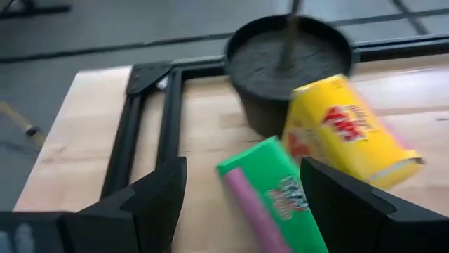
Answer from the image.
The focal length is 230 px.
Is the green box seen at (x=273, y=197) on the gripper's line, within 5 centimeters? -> Yes.
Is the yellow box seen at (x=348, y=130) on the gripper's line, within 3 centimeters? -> No.
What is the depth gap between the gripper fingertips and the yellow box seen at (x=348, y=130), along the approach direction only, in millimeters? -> 27
